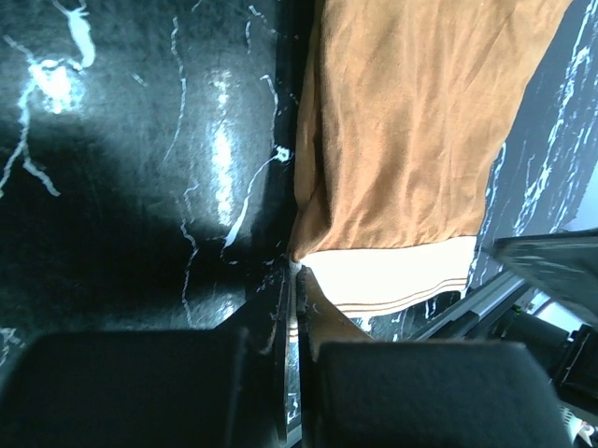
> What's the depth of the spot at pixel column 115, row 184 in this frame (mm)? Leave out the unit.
98
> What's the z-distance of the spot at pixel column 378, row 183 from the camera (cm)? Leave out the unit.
16.3
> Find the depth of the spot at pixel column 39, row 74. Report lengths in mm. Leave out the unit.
79
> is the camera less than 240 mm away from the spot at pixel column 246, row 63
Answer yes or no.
yes
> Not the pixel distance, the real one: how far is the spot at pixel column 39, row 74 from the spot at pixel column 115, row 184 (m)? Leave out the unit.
0.030
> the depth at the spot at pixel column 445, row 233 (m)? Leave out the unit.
0.210
